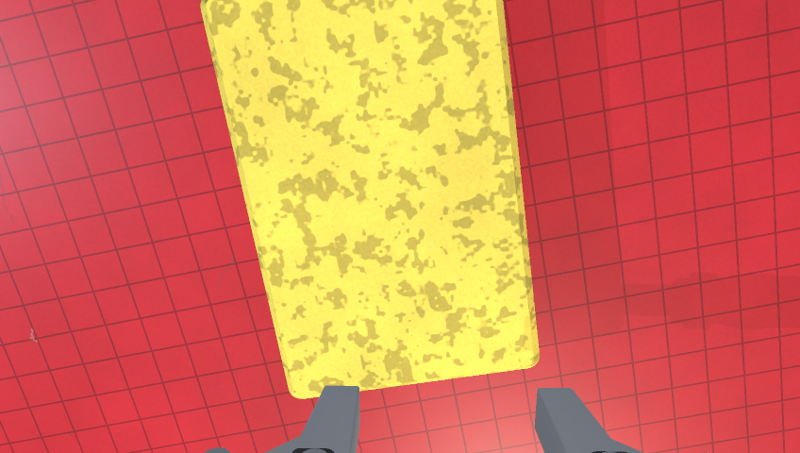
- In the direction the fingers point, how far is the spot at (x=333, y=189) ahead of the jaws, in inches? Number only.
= 1.4
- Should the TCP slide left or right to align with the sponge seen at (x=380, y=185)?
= left
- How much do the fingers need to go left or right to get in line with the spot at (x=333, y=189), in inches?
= left: 1.0
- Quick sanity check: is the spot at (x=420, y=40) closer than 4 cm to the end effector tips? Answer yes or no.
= no
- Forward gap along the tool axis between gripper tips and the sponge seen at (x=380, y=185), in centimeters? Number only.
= 3.6
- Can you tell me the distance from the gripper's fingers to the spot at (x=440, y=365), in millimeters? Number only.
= 38
